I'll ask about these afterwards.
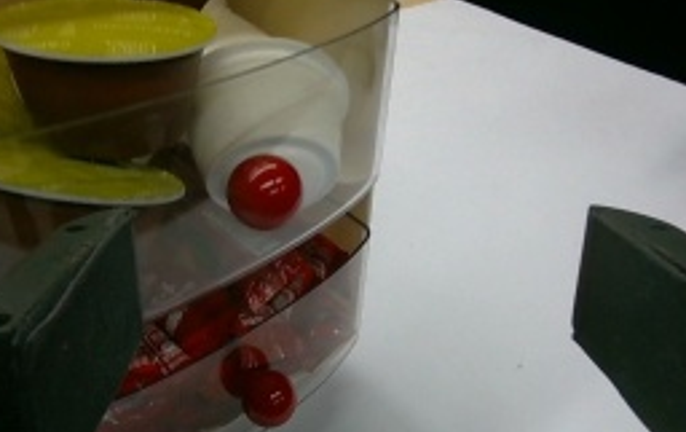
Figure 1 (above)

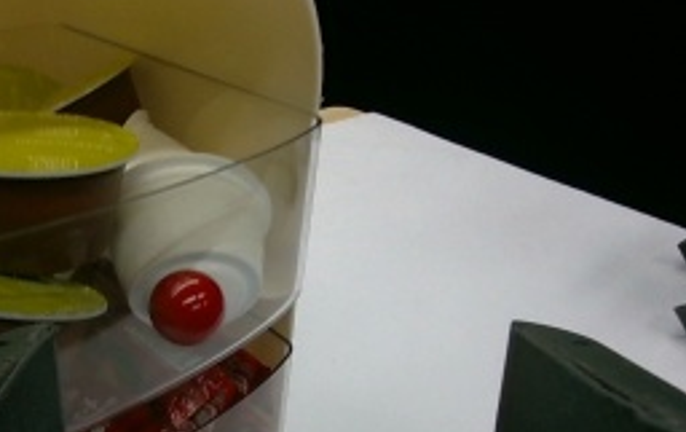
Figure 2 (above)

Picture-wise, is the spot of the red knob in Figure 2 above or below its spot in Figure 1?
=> below
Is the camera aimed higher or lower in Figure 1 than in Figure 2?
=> lower
